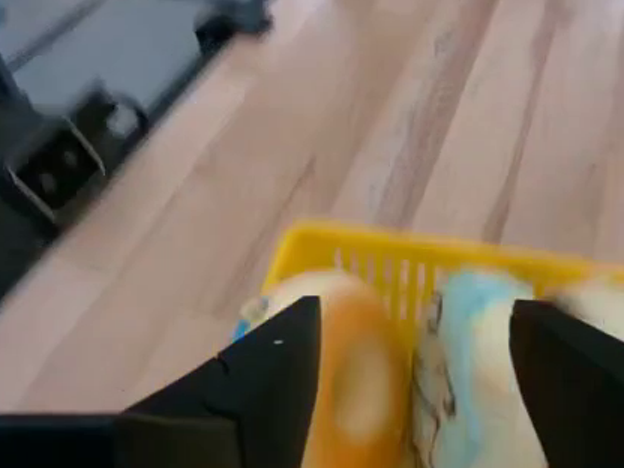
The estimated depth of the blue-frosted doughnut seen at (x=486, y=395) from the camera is 12.2 cm.
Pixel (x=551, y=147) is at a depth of 27.4 cm.
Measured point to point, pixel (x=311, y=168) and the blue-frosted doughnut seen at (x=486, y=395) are 19.5 cm apart.
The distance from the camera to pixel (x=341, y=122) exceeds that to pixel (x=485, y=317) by 18.1 cm.
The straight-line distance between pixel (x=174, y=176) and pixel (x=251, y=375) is 25.4 cm.
